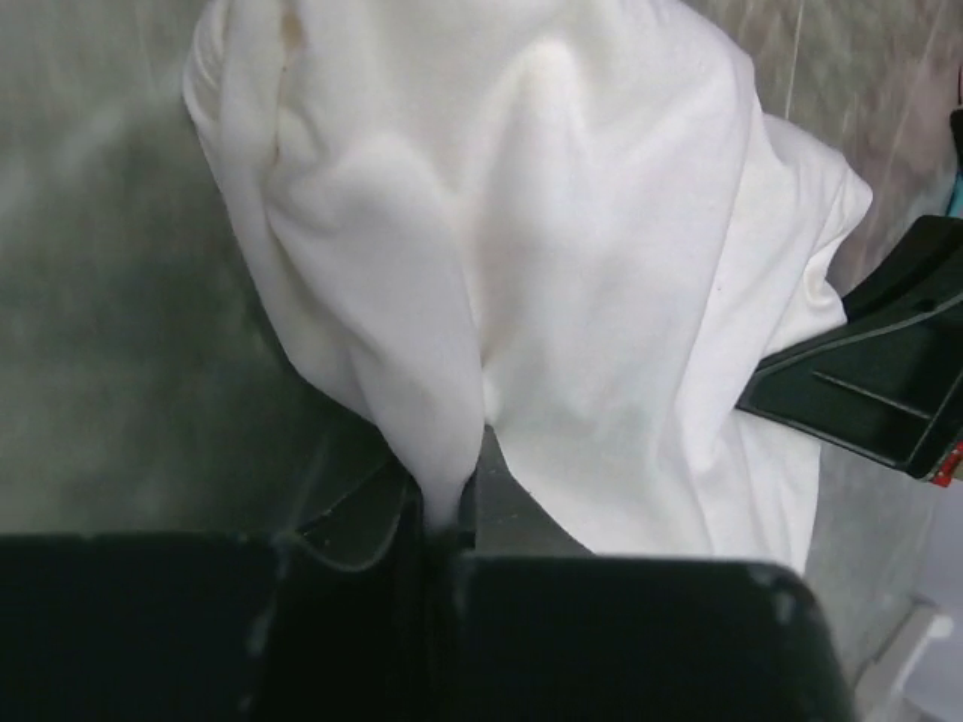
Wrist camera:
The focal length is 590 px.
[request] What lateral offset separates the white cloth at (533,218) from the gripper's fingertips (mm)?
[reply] Right 17 millimeters.
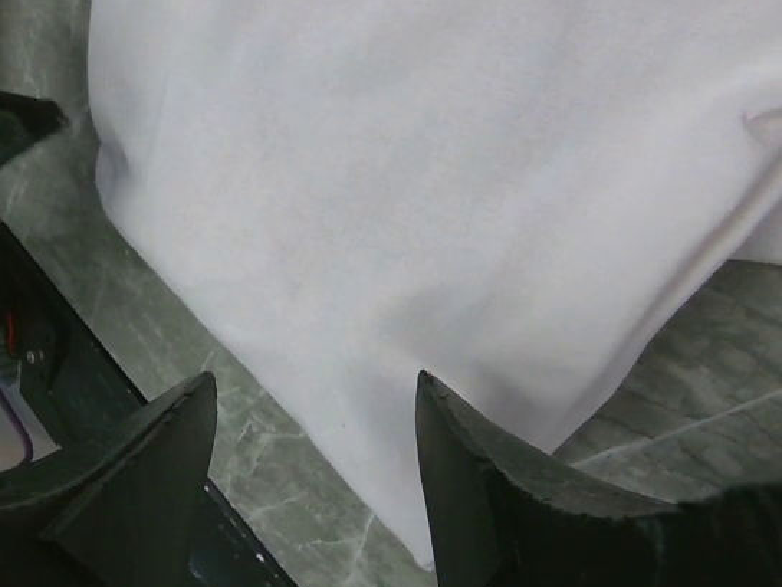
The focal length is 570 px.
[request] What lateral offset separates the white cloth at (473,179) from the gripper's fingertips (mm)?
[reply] Right 45 millimeters.
